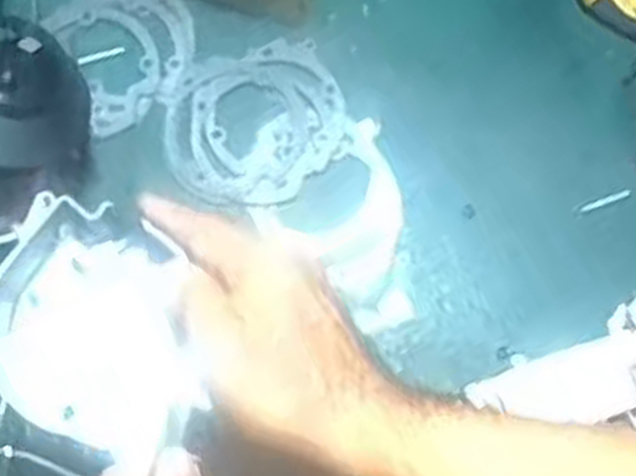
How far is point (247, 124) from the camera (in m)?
0.74
